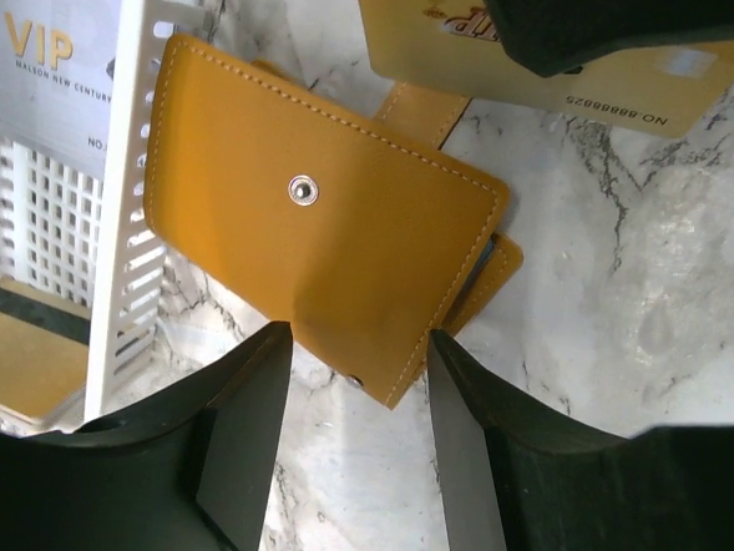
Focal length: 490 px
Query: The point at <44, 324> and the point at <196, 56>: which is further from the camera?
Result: the point at <44, 324>
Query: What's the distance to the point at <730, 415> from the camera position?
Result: 0.143 metres
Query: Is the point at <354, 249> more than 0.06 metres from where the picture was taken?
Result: yes
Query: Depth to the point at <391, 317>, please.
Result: 0.147 metres
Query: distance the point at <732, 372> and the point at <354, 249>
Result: 0.115 metres
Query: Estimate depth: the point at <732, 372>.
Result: 0.139 metres
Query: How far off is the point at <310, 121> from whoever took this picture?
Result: 0.132 metres
